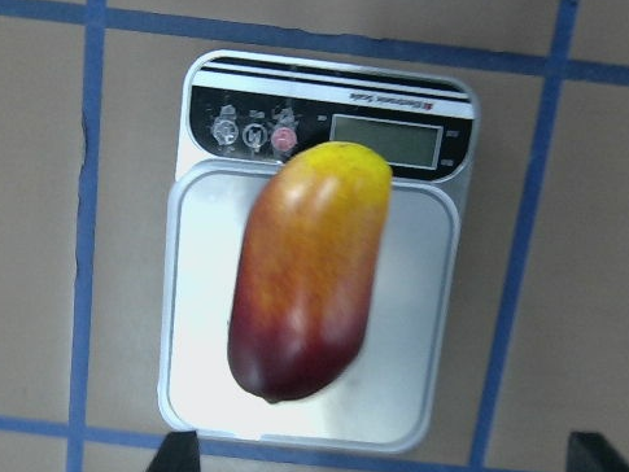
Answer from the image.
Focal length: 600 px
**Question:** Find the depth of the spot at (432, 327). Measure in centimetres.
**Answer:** 30.6 centimetres

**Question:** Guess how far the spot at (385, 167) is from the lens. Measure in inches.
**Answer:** 10.5 inches

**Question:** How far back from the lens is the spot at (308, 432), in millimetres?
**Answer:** 312 millimetres

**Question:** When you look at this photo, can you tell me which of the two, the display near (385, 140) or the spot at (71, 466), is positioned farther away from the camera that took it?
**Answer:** The spot at (71, 466)

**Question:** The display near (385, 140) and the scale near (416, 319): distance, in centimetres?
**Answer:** 9.2 centimetres

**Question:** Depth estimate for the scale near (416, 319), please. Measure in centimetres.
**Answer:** 30.6 centimetres

